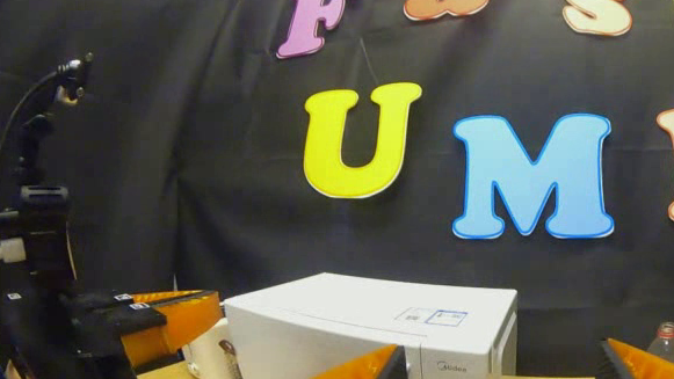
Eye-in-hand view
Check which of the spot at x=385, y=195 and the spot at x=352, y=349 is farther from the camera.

spot at x=385, y=195

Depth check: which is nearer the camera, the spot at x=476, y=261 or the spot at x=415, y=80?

spot at x=476, y=261

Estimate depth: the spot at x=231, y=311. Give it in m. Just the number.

0.528

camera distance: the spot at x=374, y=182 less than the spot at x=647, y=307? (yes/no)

no

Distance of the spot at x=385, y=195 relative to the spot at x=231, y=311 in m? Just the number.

0.470

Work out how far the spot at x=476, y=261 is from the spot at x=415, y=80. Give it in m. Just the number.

0.507

